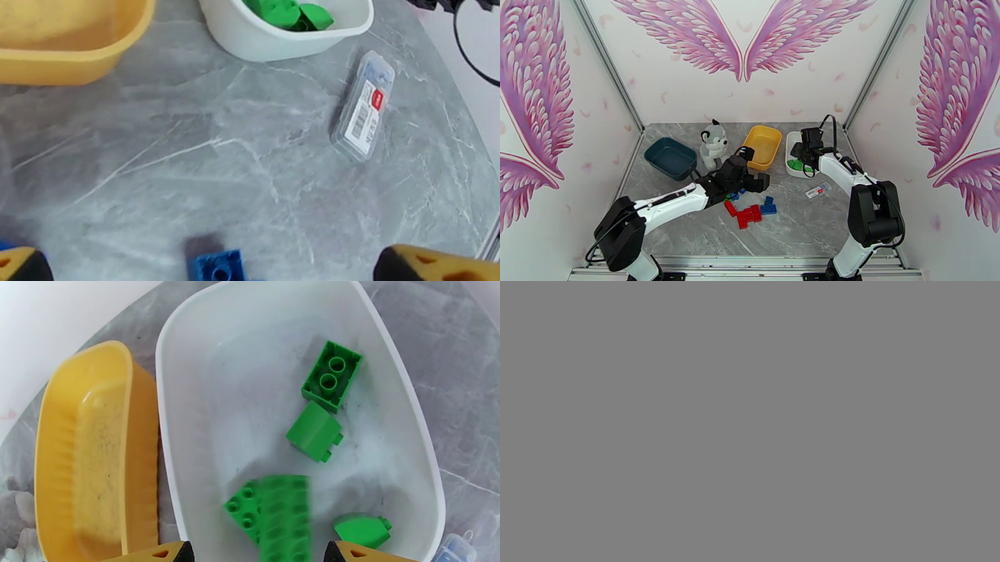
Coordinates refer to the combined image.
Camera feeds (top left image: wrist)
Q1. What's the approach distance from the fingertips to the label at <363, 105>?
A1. 23.6 centimeters

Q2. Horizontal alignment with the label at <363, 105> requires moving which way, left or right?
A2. right

